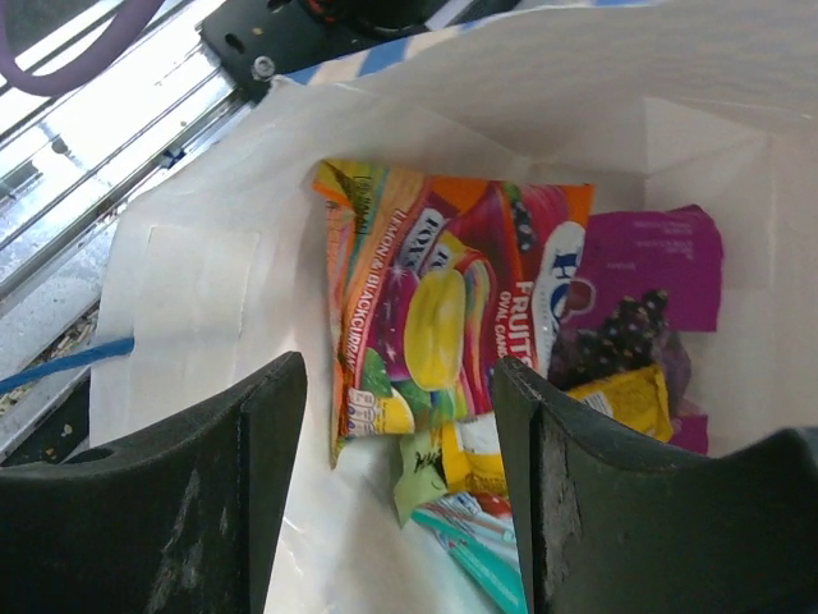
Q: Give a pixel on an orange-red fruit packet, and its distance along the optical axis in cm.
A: (x=441, y=301), 21.6 cm
